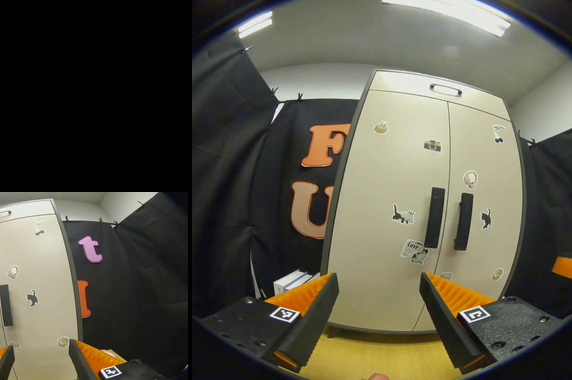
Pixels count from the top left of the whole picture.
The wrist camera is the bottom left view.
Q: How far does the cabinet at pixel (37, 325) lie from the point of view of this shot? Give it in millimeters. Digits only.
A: 329
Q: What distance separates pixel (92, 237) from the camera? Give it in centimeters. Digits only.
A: 105.5
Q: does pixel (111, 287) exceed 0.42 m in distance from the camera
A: Yes.
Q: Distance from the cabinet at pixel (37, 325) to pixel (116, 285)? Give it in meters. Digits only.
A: 0.803
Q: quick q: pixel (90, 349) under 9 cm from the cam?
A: No.
